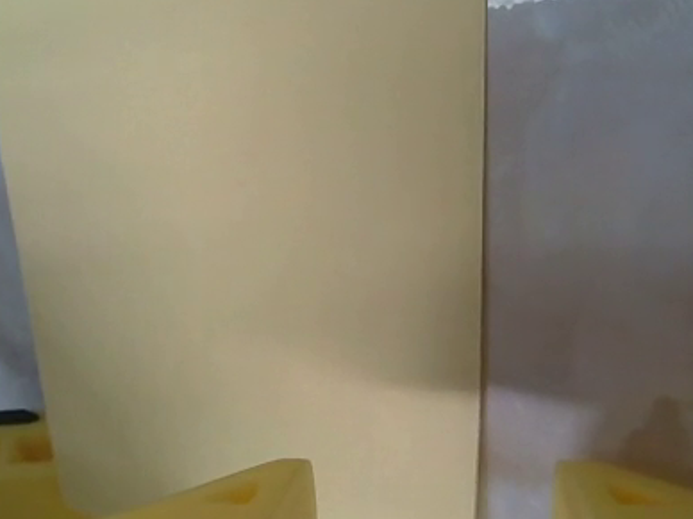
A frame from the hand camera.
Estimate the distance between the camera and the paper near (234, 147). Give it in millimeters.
The image puts the paper near (234, 147) at a depth of 112 millimetres.
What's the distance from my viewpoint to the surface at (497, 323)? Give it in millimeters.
In camera coordinates, the surface at (497, 323) has a depth of 93 millimetres.
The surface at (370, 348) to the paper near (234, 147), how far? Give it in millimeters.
Going straight from the surface at (370, 348) to the paper near (234, 147) covers 38 millimetres.
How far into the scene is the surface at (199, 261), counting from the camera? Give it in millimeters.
The scene depth at the surface at (199, 261) is 130 millimetres.
